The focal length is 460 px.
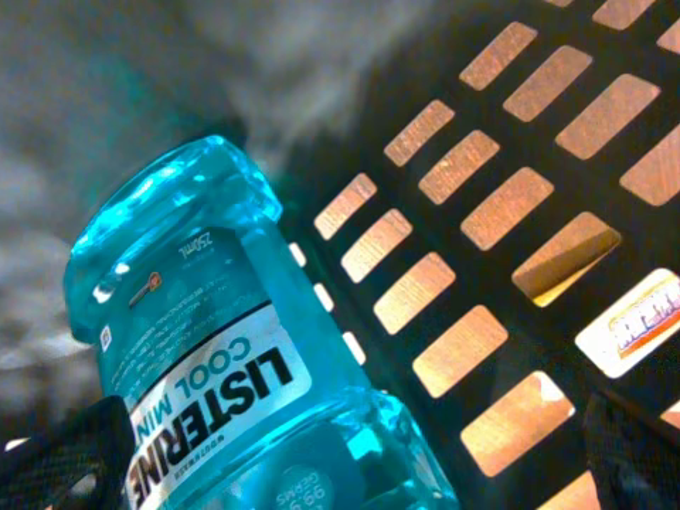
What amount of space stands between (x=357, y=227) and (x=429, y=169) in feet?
0.10

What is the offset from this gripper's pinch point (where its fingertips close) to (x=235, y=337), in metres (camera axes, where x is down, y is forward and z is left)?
(-0.014, 0.015, 0.028)

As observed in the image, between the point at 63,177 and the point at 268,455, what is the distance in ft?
0.37

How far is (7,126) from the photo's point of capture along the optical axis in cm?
13.6

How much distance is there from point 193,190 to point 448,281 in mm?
81

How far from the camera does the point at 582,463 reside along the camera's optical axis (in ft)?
0.30

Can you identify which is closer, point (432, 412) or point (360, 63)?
point (432, 412)

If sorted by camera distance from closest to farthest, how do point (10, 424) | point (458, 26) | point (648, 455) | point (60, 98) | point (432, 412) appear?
point (648, 455) < point (432, 412) < point (60, 98) < point (458, 26) < point (10, 424)

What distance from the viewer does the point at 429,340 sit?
0.12 m

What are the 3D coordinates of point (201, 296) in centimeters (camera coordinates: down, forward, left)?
(1.1, 11.9, 3.5)

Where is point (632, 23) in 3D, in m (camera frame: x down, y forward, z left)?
(-0.064, 0.123, -0.081)

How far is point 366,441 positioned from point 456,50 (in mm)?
129

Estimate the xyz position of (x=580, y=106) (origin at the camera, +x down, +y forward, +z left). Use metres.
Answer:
(-0.041, 0.123, -0.066)

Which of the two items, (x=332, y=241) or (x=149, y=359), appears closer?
(x=149, y=359)

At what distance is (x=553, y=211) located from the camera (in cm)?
11.6

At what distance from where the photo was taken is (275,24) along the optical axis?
0.475 feet

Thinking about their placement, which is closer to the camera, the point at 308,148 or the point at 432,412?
the point at 432,412

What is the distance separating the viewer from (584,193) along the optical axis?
0.372 ft

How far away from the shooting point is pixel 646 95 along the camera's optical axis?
0.371 ft

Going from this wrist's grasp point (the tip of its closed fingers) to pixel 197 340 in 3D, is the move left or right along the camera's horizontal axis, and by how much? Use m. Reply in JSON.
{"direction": "left", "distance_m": 0.038}

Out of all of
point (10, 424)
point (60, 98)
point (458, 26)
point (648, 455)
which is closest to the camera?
point (648, 455)

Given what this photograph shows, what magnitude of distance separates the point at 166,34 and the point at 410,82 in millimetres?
80

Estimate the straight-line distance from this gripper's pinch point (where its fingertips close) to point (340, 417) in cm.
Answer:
0.3

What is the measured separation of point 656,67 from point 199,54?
12.9cm

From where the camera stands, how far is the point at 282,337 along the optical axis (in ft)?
0.35

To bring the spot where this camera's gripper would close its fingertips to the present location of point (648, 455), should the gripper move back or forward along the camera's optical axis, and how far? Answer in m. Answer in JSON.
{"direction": "back", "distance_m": 0.023}

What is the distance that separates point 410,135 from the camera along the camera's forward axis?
6.07 inches
